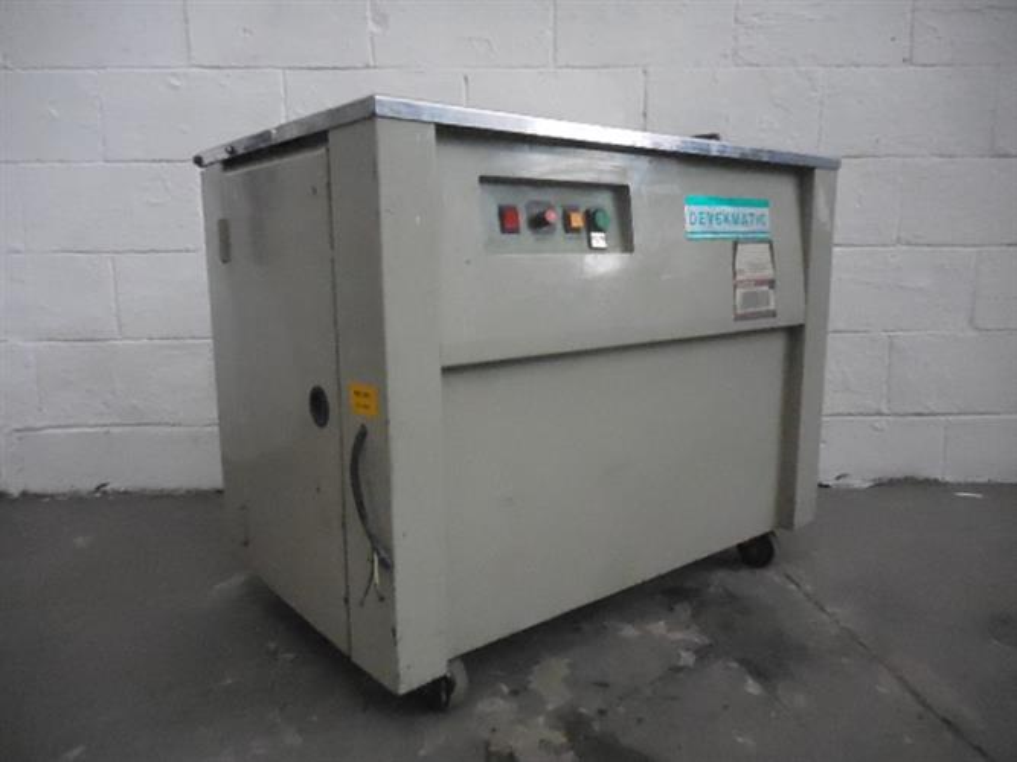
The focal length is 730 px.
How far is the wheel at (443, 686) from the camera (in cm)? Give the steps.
Edges: (424, 704), (465, 665)
True size ≈ 7.5 cm
Size in pixels = sqrt((465 - 424)^2 + (704 - 665)^2) = 57 px
Distance = focal length * true size / size in pixels = 730 * 7.5 / 57 = 96.1 cm
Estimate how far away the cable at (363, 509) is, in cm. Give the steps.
Edges: (359, 426), (386, 570)
True size ≈ 16.8 cm
Size in pixels = sqrt((386 - 359)^2 + (570 - 426)^2) = 147 px
Distance = focal length * true size / size in pixels = 730 * 16.8 / 147 = 83.4 cm
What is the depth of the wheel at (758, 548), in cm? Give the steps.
Edges: (736, 550), (776, 550)
True size ≈ 7.6 cm
Size in pixels = 776 - 736 = 40 px
Distance = focal length * true size / size in pixels = 730 * 7.6 / 40 = 138.7 cm
